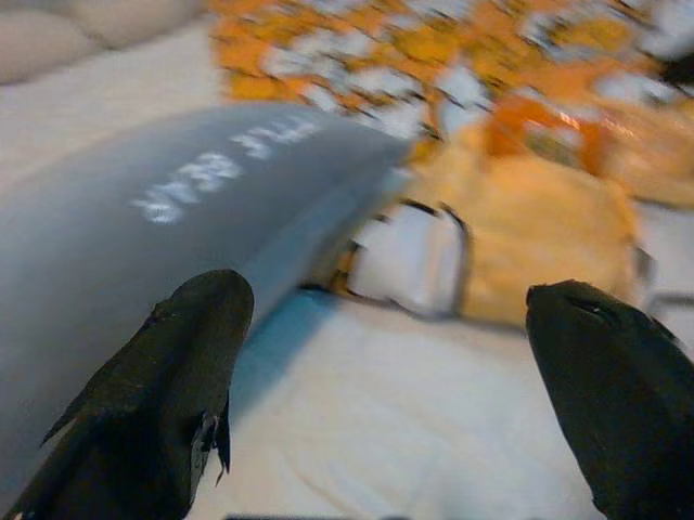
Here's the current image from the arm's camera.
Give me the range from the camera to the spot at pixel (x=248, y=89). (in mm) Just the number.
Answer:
693
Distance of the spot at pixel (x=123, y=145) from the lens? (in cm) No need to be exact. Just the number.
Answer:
30
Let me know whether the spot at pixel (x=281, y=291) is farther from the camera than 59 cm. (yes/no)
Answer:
No.
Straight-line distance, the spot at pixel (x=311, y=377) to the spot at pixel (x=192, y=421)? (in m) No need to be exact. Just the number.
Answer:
0.27
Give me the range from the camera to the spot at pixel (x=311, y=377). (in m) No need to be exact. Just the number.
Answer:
0.33
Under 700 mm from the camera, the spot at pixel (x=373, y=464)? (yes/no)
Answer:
Yes.
